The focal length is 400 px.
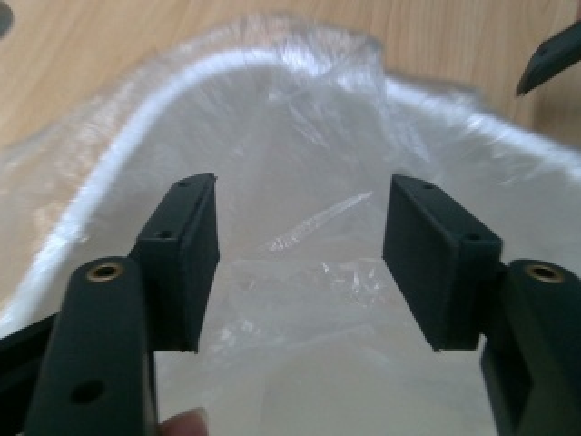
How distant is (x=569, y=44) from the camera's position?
195 millimetres

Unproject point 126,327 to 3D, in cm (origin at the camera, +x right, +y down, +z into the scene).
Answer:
(-2.5, 1.7, 6.0)

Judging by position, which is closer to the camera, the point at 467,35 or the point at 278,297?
the point at 278,297

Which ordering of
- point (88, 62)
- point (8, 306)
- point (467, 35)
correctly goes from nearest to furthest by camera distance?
1. point (8, 306)
2. point (88, 62)
3. point (467, 35)

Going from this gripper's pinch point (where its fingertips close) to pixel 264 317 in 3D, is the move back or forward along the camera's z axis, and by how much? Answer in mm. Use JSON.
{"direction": "forward", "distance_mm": 123}

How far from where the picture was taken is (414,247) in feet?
0.314

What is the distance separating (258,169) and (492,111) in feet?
0.583

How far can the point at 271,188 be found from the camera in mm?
257

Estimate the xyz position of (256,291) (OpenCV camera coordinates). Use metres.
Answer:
(-0.020, 0.044, 0.235)

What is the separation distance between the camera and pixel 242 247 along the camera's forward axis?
243 millimetres

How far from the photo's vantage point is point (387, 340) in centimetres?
23.2

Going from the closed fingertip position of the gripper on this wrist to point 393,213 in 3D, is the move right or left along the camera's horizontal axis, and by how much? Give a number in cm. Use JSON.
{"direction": "right", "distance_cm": 2.7}

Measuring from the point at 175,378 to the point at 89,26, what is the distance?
264mm

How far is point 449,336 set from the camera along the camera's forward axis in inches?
3.31

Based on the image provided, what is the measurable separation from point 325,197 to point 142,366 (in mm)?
213

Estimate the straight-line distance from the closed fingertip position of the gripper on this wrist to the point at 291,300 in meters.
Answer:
0.139

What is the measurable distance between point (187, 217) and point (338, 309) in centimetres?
16.7

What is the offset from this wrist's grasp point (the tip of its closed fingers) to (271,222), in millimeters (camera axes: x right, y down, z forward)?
(-14, 8, 143)

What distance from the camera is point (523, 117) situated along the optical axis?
0.955 feet

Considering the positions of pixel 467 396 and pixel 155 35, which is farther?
pixel 155 35

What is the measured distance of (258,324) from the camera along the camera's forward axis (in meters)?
0.229

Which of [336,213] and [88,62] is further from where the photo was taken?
[88,62]

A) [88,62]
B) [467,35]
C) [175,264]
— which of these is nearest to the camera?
[175,264]

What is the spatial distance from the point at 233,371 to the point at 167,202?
0.504ft

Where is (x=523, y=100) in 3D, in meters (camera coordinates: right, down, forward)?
(0.174, -0.087, 0.297)

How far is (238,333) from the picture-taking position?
0.227 metres

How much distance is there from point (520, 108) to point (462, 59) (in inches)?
2.25
